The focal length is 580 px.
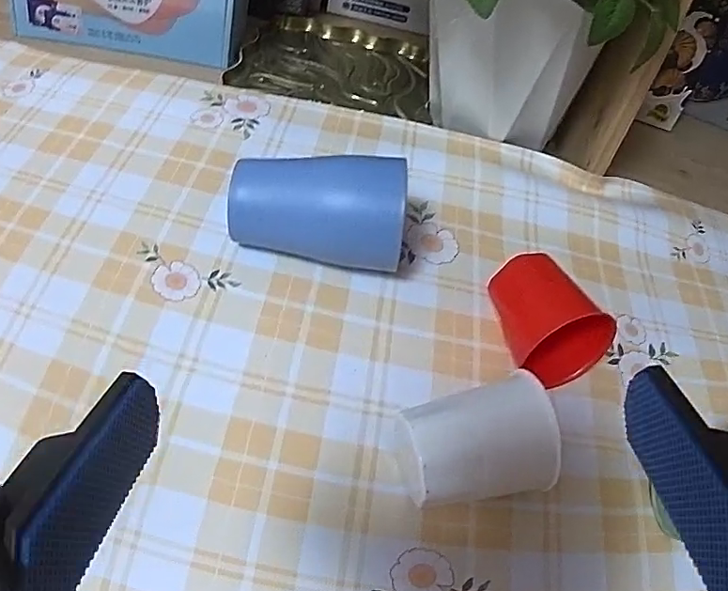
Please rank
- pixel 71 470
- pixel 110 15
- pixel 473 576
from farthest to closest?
pixel 110 15
pixel 473 576
pixel 71 470

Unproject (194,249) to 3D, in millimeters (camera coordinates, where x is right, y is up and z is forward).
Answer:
(-108, 28, 360)

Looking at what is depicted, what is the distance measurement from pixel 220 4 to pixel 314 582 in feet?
1.599

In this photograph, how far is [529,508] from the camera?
0.293 meters

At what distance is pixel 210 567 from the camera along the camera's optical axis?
245mm

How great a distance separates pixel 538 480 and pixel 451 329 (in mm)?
124

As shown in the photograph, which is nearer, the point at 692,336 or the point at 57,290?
the point at 57,290

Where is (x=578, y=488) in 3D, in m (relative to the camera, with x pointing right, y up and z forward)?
(0.120, -0.114, 0.305)

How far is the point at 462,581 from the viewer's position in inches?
10.32

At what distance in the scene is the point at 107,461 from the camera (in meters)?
0.093

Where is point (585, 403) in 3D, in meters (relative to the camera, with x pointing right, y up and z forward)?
(0.138, -0.071, 0.343)

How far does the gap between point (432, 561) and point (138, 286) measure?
227 mm

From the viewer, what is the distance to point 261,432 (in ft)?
0.964

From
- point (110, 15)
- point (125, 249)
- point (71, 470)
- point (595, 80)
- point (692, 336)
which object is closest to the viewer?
point (71, 470)

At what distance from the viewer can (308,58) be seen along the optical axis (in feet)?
1.913

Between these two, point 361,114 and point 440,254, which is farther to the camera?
point 361,114

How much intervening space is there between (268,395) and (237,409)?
19 millimetres

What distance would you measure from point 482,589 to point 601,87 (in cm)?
40.6

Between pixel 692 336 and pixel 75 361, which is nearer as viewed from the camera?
pixel 75 361

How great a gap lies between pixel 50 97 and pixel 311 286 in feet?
0.960

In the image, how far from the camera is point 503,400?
0.875 feet

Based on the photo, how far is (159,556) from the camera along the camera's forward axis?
9.51 inches

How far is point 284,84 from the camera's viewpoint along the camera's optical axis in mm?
544
